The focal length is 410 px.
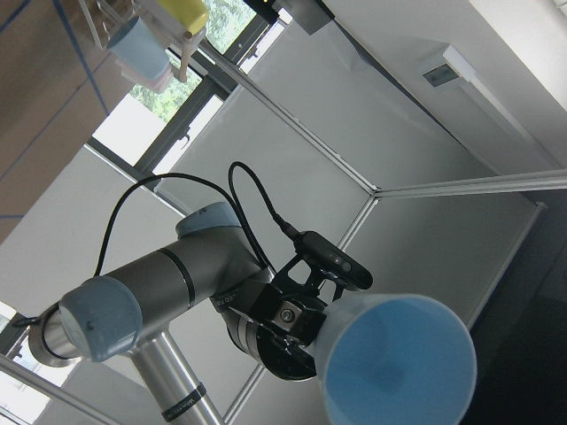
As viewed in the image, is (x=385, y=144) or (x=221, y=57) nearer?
(x=221, y=57)

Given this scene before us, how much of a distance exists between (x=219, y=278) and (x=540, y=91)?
250.7cm

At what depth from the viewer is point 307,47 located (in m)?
2.918

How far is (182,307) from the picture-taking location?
1.633 ft

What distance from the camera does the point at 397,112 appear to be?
10.204 ft

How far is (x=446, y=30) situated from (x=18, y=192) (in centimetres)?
234.3

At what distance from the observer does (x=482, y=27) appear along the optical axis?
2.218 m

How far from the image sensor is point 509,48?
2.215m

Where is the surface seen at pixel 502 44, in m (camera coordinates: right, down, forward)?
(1.186, -0.924, 2.226)

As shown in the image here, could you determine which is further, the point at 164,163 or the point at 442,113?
the point at 442,113

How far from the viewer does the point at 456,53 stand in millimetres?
2477

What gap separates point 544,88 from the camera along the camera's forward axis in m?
2.300

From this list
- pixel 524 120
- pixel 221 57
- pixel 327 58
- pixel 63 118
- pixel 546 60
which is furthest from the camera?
pixel 327 58

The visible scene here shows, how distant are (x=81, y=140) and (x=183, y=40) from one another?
710mm

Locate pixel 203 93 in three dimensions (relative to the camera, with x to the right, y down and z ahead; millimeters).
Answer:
(-547, -825, 2794)

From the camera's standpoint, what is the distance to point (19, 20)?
56.0cm

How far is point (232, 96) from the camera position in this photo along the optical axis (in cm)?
274.3

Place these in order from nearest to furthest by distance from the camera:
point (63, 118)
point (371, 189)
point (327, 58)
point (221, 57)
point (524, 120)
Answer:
point (63, 118) < point (221, 57) < point (371, 189) < point (524, 120) < point (327, 58)

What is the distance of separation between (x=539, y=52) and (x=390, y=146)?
1105mm

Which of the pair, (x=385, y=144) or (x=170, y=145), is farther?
(x=385, y=144)

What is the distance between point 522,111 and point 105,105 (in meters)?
2.439

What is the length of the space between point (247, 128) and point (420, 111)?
4.485ft

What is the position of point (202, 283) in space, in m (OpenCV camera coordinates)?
(-0.101, 0.085, 0.510)
